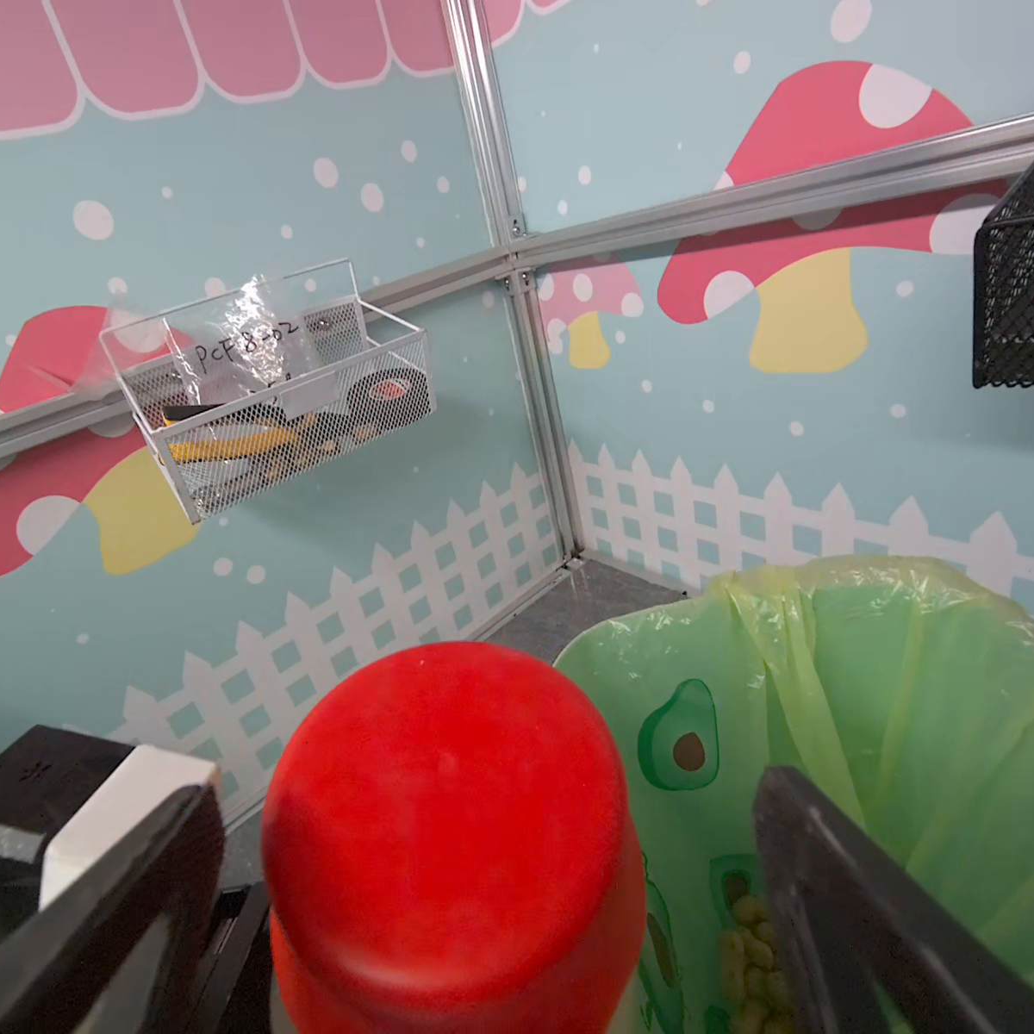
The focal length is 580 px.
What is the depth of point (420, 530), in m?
0.78
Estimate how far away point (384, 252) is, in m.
0.68
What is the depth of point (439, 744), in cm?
10.8
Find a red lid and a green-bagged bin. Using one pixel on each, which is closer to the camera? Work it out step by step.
Red lid: pixel (450, 837), depth: about 9.5 cm
Green-bagged bin: pixel (858, 669), depth: about 30.1 cm
Depths: 9.5 < 30.1
Closer to the camera: red lid
